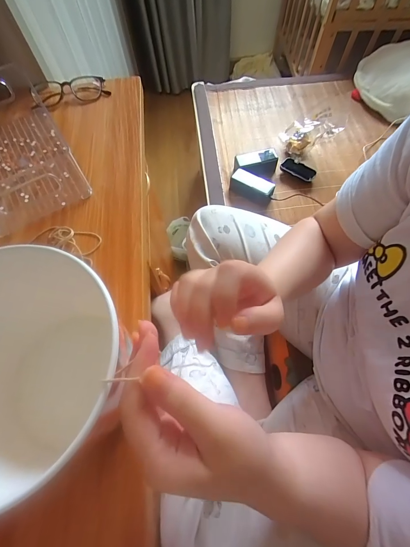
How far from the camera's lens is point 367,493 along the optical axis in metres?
0.277

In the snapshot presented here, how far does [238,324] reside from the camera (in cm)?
20.2

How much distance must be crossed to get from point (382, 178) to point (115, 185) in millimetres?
354

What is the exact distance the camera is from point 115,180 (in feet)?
1.372

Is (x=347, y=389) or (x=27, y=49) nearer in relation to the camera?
(x=347, y=389)

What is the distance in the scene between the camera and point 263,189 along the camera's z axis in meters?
0.785

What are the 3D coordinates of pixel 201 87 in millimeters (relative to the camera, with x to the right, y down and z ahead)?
(-12, -707, 1026)

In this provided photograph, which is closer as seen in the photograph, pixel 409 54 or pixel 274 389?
pixel 274 389

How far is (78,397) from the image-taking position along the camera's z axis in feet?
0.953

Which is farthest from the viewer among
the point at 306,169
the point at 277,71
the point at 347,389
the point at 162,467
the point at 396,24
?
the point at 277,71

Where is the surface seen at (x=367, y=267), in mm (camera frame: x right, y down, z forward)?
(203, -8, 337)

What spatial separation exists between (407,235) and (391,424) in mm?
194

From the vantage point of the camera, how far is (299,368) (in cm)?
55.5

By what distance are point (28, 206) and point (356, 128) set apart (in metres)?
0.937

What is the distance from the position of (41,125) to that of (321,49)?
3.632ft

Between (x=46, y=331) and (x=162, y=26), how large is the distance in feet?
7.810

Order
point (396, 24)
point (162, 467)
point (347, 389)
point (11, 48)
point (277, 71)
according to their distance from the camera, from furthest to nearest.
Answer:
point (277, 71) > point (396, 24) > point (11, 48) > point (347, 389) > point (162, 467)

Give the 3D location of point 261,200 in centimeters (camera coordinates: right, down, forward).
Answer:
(16.7, -21.5, 79.5)

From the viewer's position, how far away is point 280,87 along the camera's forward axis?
1.005 m

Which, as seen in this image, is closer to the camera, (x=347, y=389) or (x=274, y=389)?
(x=347, y=389)

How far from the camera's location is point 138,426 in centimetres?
15.2

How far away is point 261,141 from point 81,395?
92.1cm

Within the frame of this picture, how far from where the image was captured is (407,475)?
9.88 inches
